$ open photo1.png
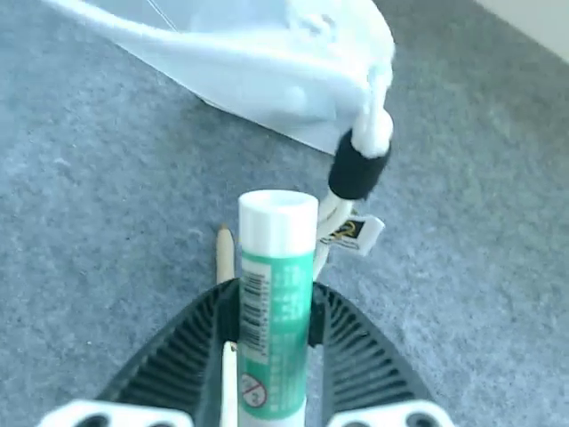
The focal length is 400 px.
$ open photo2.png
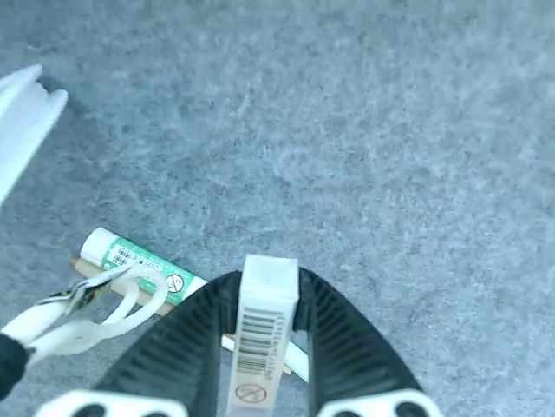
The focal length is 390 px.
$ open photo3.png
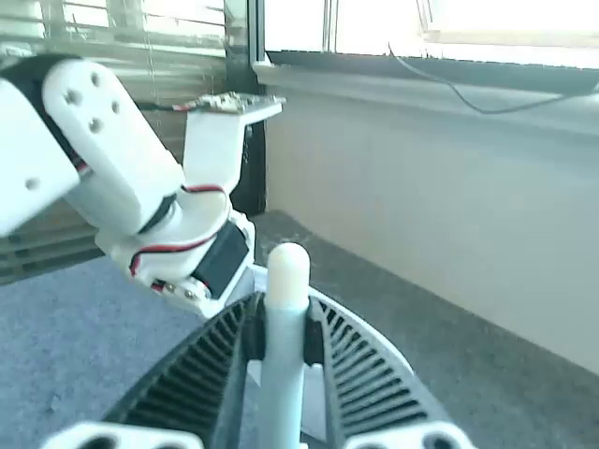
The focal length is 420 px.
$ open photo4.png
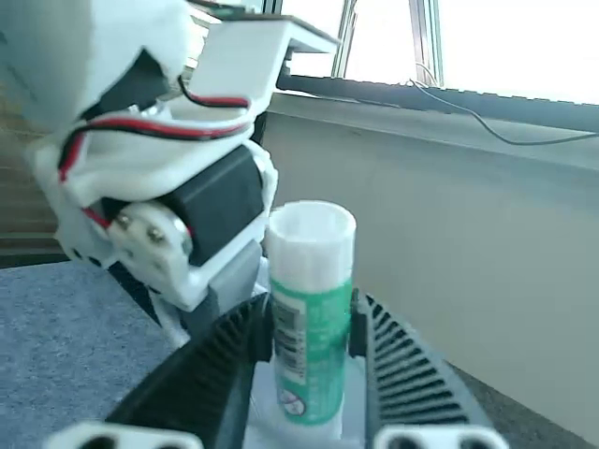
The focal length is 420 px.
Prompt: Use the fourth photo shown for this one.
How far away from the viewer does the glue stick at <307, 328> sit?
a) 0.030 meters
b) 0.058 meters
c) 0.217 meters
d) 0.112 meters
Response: d)

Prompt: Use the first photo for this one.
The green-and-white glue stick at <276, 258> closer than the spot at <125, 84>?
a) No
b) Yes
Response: b)

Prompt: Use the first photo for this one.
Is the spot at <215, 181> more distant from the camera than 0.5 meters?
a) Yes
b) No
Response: b)

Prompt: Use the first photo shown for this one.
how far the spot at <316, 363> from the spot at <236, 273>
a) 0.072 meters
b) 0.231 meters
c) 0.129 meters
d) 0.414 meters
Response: a)

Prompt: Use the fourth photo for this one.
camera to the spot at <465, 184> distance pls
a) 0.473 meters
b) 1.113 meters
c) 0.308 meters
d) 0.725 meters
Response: a)

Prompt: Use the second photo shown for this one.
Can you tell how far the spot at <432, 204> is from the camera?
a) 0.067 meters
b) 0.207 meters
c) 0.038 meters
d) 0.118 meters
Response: b)

